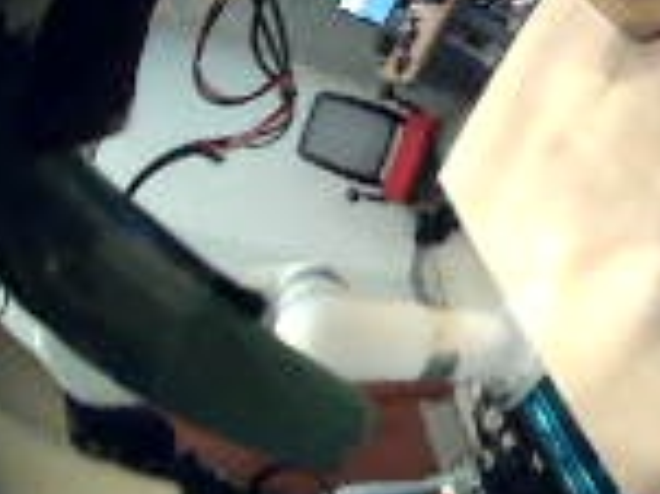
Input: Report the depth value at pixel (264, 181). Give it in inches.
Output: Looks like 89.9 in.
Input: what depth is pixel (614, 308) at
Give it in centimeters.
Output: Approximately 22.3 cm.
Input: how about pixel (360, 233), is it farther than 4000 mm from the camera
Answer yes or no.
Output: No.
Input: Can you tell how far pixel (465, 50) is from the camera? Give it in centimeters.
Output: Maybe 195.2 cm.
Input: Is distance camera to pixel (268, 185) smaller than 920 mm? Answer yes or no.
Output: No.
